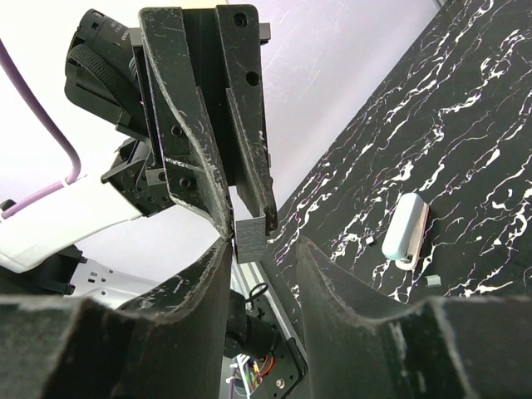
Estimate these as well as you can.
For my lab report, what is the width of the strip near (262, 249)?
1.3 cm
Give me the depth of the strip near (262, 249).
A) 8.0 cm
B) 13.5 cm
B) 13.5 cm
